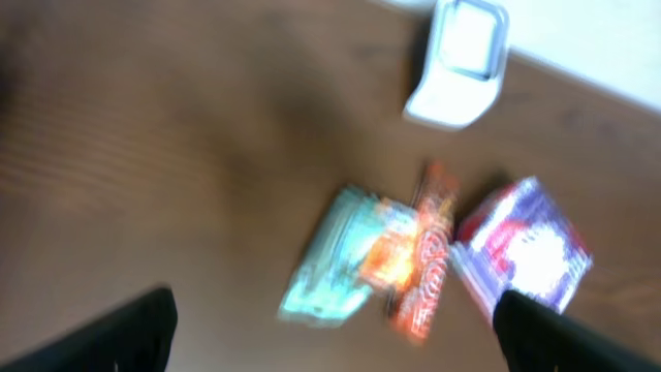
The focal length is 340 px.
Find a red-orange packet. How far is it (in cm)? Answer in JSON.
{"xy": [414, 305], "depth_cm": 31.4}
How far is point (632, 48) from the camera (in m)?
0.469
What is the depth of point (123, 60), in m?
0.312
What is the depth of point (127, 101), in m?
0.303
